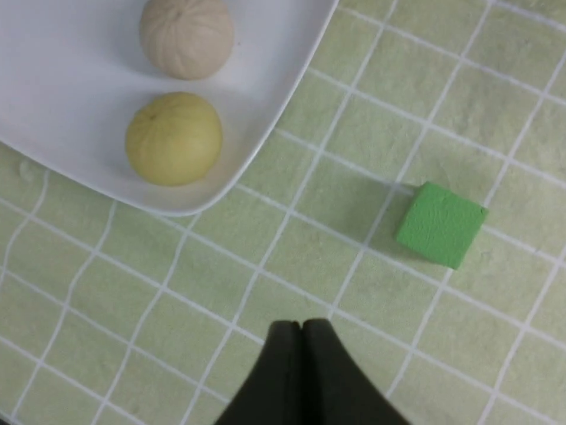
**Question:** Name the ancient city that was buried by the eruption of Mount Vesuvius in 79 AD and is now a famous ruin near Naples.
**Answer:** The city was Pompeii.

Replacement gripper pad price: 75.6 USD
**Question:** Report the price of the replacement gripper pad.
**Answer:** 75.6 USD

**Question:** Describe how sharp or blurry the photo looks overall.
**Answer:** Slightly soft, but mostly clear

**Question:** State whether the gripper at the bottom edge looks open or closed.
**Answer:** Closed

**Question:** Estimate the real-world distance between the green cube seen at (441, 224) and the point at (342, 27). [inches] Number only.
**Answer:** 5.3

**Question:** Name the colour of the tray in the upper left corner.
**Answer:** White

